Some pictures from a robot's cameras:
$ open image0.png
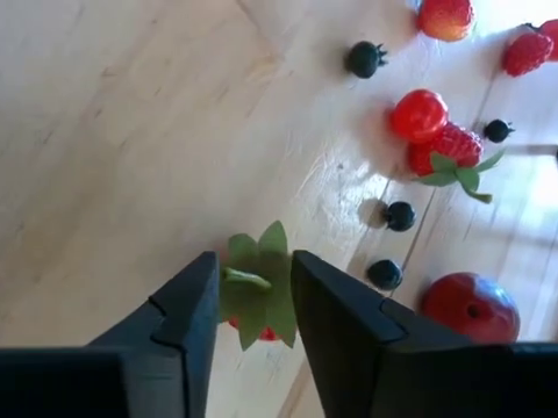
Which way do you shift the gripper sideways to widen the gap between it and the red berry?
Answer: left
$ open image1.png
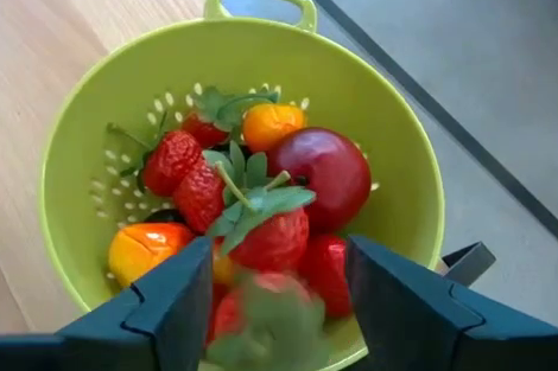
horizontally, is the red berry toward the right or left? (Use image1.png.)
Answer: left
